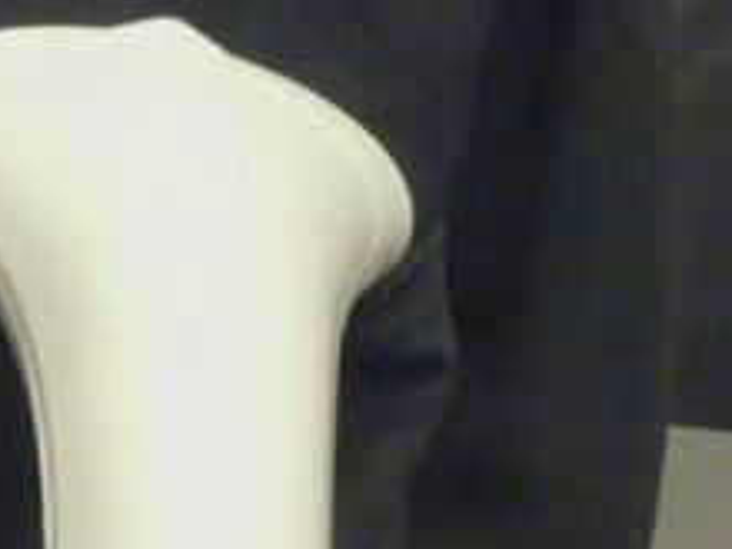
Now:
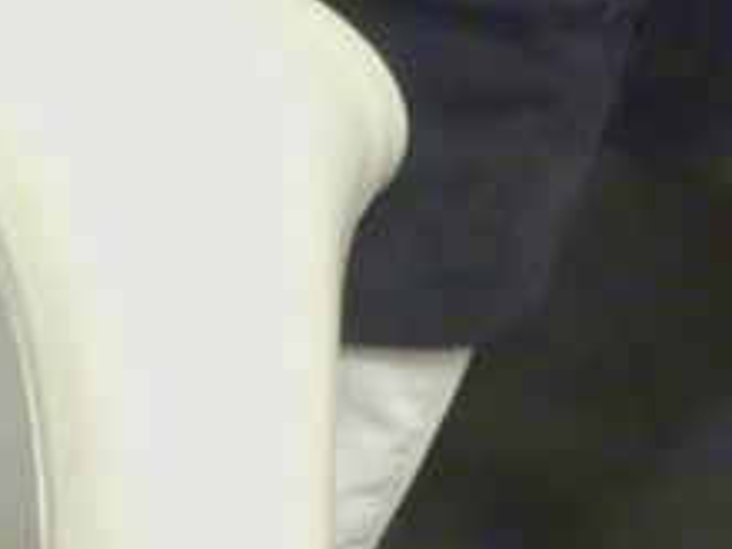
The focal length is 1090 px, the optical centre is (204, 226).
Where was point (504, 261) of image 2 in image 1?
out of view
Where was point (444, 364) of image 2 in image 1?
out of view
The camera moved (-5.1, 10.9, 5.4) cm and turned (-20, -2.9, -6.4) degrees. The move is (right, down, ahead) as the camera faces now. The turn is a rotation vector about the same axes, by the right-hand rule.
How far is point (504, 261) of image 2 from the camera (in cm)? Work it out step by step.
Same point in image 1: out of view, so can't triangulate
Estimated depth ≈ 25.3 cm
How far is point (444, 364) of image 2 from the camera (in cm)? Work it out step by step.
Same point in image 1: out of view, so can't triangulate
Estimated depth ≈ 26.8 cm
